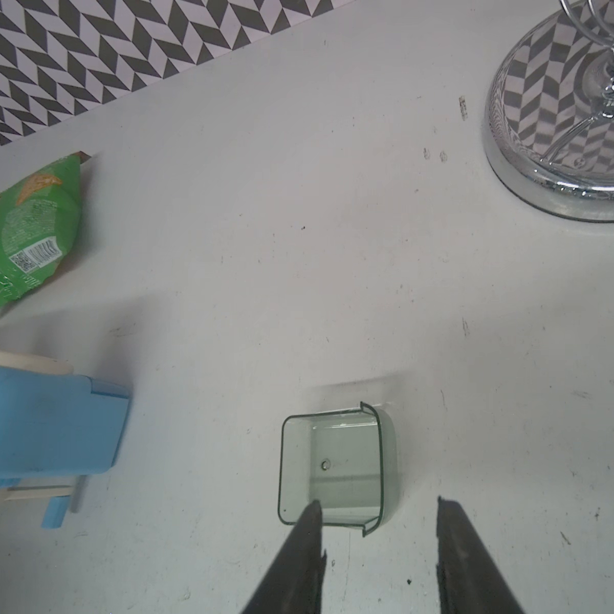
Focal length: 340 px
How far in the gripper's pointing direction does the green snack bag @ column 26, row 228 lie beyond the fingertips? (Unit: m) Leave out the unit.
0.244
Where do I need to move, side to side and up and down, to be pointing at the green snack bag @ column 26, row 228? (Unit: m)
0.301 to the left and 0.018 up
